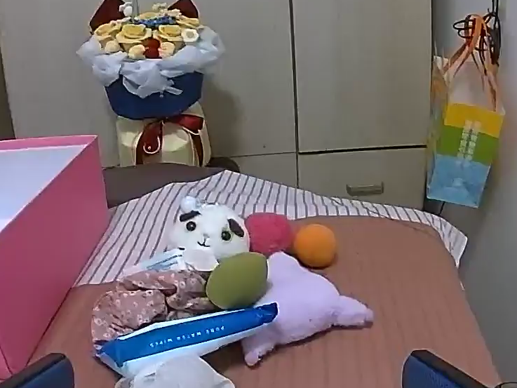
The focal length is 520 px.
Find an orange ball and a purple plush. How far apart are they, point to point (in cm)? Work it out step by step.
Orange ball: at (316, 246), depth ≈ 48.7 cm
Purple plush: at (304, 313), depth ≈ 39.0 cm
Offset across the image ≈ 5.4 cm
Depth offset = 48.7 - 39.0 = 9.7 cm
Total distance = √(offset across the image² + depth offset²) = √(5.4² + 9.7²) = 11.1 cm
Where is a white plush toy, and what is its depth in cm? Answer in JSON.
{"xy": [212, 232], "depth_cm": 44.8}
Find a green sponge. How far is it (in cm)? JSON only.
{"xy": [237, 281], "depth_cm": 39.4}
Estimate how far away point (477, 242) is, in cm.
100.8
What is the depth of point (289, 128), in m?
1.241
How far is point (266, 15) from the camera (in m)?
1.114
